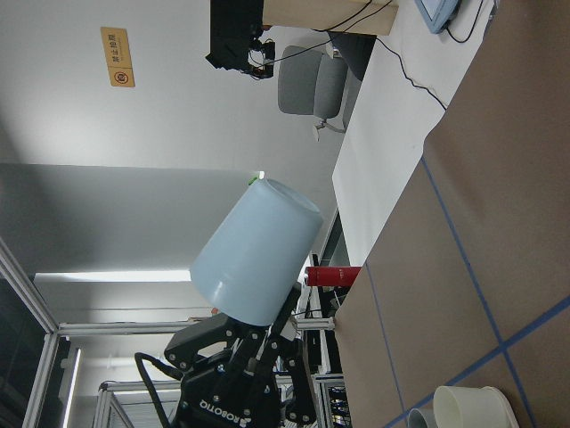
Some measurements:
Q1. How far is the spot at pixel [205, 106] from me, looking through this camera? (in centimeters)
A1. 294.1 centimeters

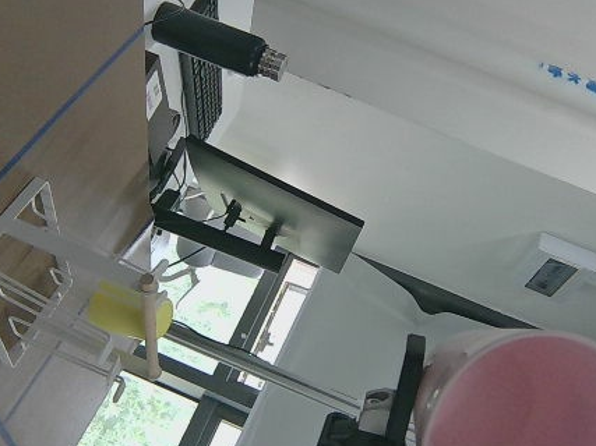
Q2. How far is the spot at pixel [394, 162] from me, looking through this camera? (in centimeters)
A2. 258.4 centimeters

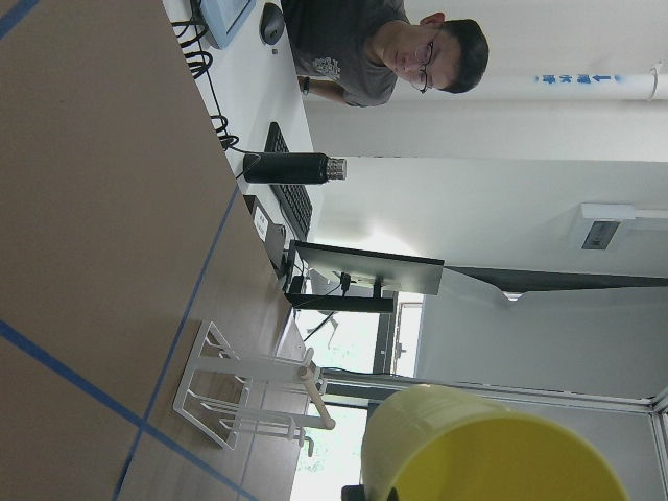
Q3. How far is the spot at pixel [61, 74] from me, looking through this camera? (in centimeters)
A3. 42.3 centimeters

